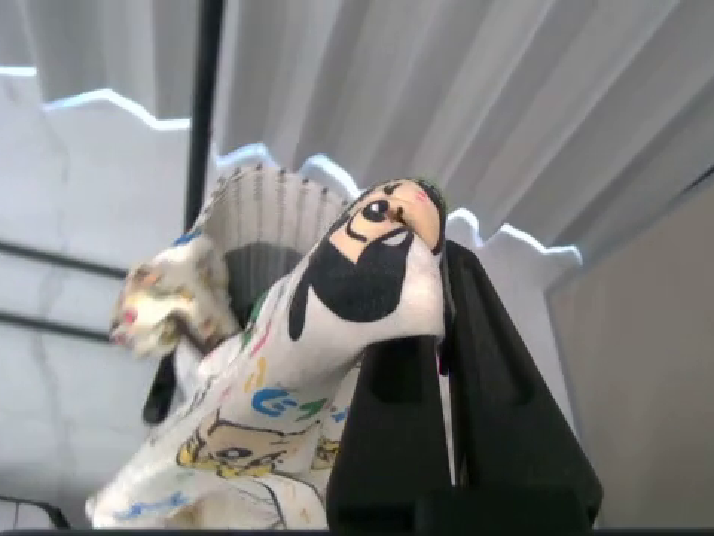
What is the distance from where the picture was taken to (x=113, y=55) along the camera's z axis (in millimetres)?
1184

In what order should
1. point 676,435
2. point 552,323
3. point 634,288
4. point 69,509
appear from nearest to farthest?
point 69,509 → point 676,435 → point 634,288 → point 552,323

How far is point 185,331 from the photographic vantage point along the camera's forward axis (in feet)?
1.664

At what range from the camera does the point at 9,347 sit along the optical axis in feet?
2.929

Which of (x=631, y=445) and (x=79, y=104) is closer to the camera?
(x=631, y=445)

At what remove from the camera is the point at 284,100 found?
118.3 cm

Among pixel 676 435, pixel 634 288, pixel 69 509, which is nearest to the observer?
pixel 69 509

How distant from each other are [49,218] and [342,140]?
687 mm

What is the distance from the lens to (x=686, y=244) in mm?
1037

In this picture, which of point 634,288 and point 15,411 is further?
point 634,288

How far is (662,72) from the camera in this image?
99.9 cm

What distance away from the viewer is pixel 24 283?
0.964m

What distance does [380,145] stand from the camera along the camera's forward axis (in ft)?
4.120

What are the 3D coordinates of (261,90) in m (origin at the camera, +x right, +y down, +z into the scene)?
(-0.228, -0.423, 1.167)

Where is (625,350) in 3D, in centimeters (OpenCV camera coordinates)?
(62.8, 19.4, 109.5)

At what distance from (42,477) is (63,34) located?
0.936m

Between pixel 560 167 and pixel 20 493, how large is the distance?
51.00 inches

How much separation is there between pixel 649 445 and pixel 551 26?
89.2 centimetres

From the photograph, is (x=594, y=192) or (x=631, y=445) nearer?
(x=631, y=445)

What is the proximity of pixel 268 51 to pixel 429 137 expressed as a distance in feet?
1.415

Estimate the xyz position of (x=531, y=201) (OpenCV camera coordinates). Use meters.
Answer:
(0.490, -0.186, 1.335)

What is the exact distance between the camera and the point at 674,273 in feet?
3.419

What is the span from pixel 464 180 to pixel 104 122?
3.047 ft
